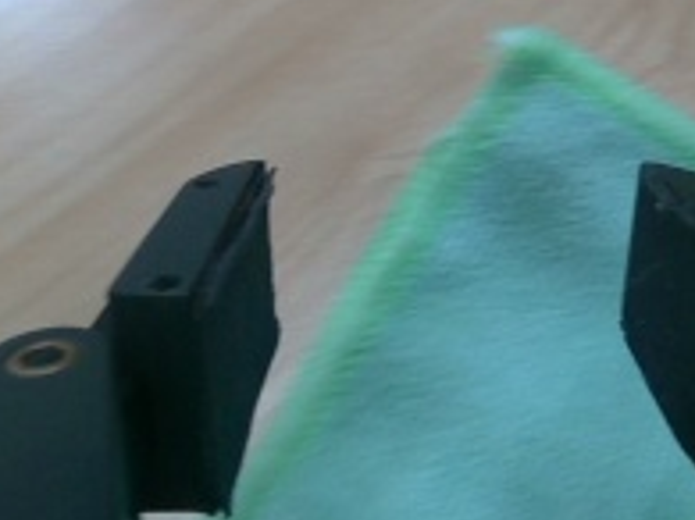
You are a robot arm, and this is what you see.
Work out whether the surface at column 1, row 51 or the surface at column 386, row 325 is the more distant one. the surface at column 1, row 51
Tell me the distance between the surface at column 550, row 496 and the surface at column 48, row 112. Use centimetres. 13.2 cm
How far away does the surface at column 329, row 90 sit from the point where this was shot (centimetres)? 17.6 cm
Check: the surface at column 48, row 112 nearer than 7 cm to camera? no
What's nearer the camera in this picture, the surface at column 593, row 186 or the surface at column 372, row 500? the surface at column 372, row 500
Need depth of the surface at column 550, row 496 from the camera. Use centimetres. 13.5 cm
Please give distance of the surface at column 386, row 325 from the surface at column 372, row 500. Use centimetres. 3.3 cm
